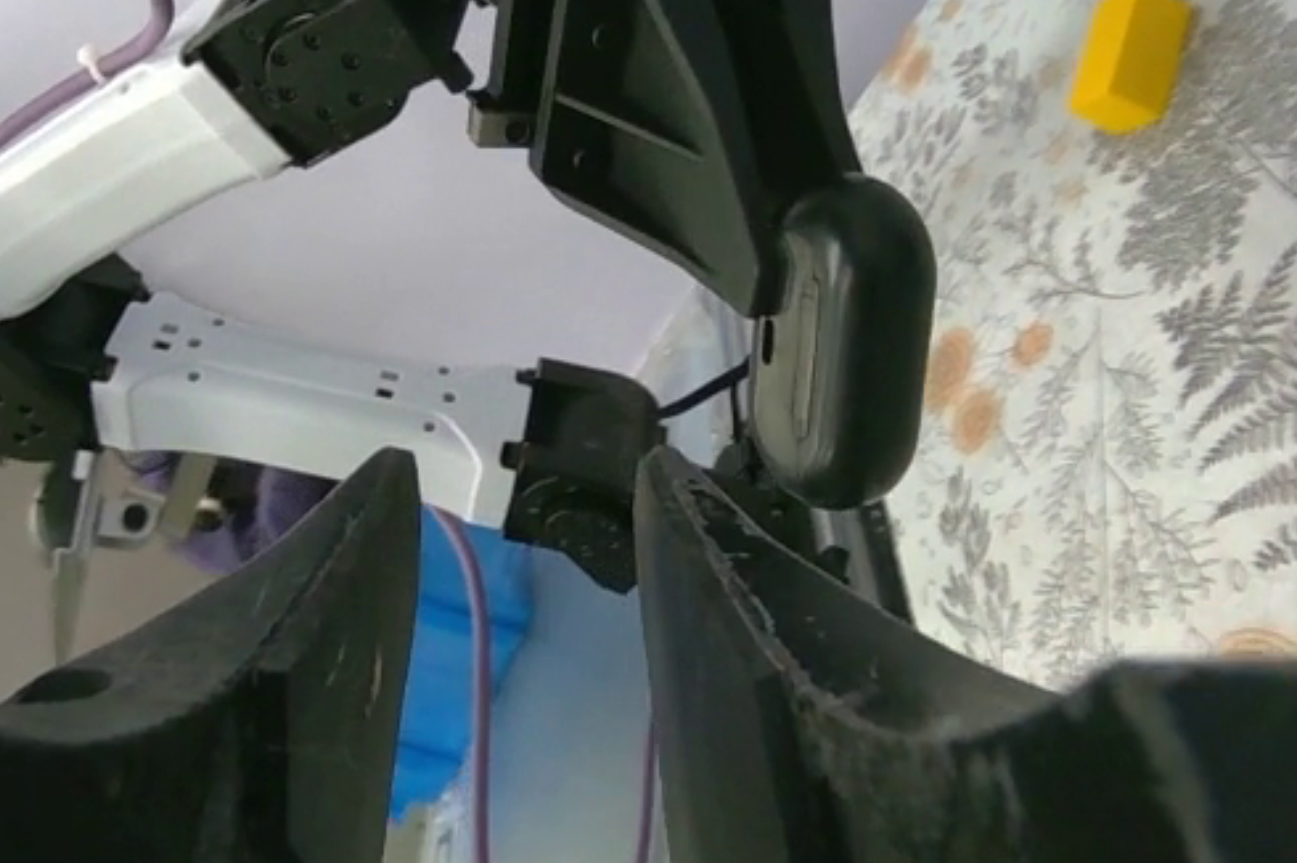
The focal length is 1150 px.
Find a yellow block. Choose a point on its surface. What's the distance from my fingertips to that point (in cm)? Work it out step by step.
Where the fingertips would meet: pixel (526, 463), depth ≈ 14.9 cm
Yellow block: pixel (1126, 72), depth ≈ 42.7 cm
Forward = object depth − fingertip depth = 42.7 − 14.9 = 27.8 cm
Right of the fingertips ≈ 22.4 cm
Down from the fingertips ≈ -11.2 cm
Distance = √(forward² + right² + down²) = √(27.8² + 22.4² + (-11.2)²) = 37.4 cm
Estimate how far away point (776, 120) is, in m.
0.25
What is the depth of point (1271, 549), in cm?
31.7
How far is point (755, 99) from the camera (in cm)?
25.3
